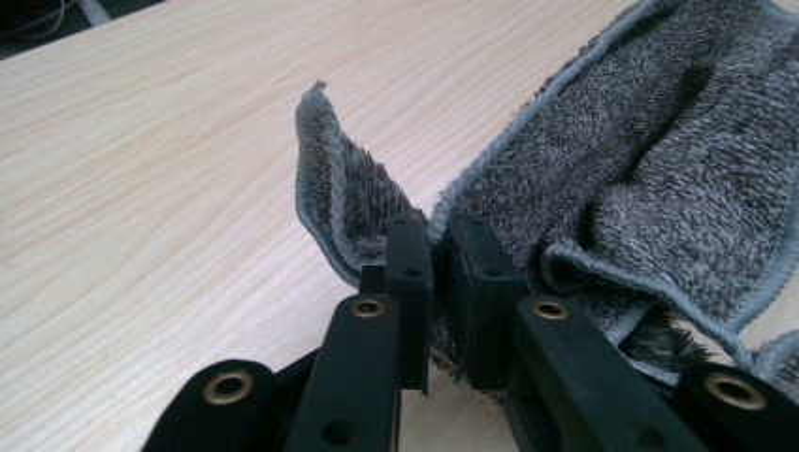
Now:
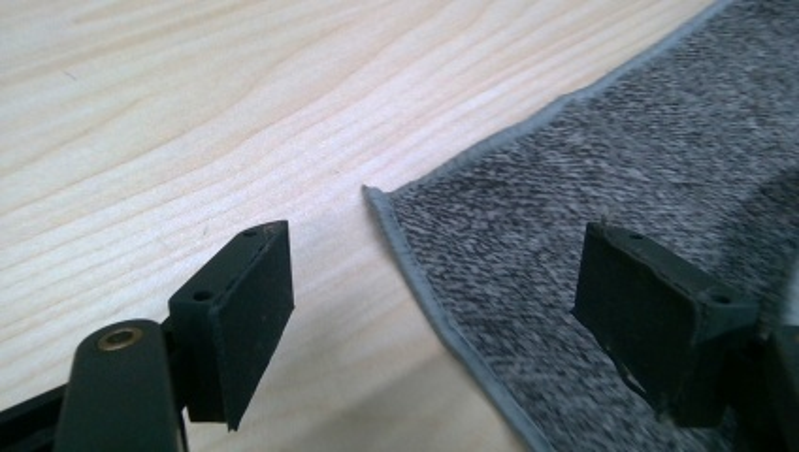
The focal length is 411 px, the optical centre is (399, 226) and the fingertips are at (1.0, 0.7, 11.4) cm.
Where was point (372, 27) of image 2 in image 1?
[224, 186]
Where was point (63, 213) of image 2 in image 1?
[3, 365]
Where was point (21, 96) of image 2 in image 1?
out of view
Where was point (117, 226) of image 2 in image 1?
[42, 367]
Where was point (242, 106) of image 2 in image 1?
[132, 261]
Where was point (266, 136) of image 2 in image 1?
[150, 279]
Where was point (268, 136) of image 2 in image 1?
[151, 279]
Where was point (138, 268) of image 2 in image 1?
[55, 394]
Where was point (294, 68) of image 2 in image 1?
[170, 227]
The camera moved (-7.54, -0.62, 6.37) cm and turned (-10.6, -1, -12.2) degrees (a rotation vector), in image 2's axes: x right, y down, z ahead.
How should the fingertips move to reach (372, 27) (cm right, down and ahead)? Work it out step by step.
Same point in image 1: (224, 186)
Lens distortion: small
Corrected for the turn = (224, 186) rotated by (10.6, 1, 12.2) degrees = (246, 71)
Disparity in x = 246 - 372 = -126 px
Pixels from centre = 246 - 399 = -153 px
Depth = (focal length · move right - pixels from centre · move ahead) / disparity = (411 · (-7.54) - (-153) · 6.37) / (-126) = (-3098.94 - (-974.61)) / (-126) = -2124.33 / (-126) = 16.9 cm
Right of the camera = (x - centre x) · depth / focal length = (372 - 399) · 16.9 / 411 = -1.1 cm
Down from the camera = (y - centre y) · depth / focal length = (27 - 226) · 16.9 / 411 = -8.2 cm
From the fingertips = (right, down, depth) - fingertips = (-1.1, -8.2, 16.9) - (1.0, 0.7, 11.4) = (-2.1, -8.9, 5.5) cm
Between the fingers? no
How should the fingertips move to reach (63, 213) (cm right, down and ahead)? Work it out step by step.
Same point in image 1: (3, 365)
Lens distortion: small
Corrected for the turn = (3, 365) rotated by (10.6, 1, 12.2) degrees = (15, 202)
Disparity in x = 15 - 63 = -48 px
Pixels from centre = 15 - 399 = -384 px
Depth = (focal length · move right - pixels from centre · move ahead) / disparity = (411 · (-7.54) - (-384) · 6.37) / (-48) = (-3098.94 - (-2446.08)) / (-48) = -652.86 / (-48) = 13.6 cm
Right of the camera ≈ -11.3 cm
Down from the camera ≈ -0.4 cm
From the fingertips = (right, down, depth) - fingertips = (-11.3, -0.4, 13.6) - (1.0, 0.7, 11.4) = (-12.3, -1.1, 2.2) cm
Between the fingers? no
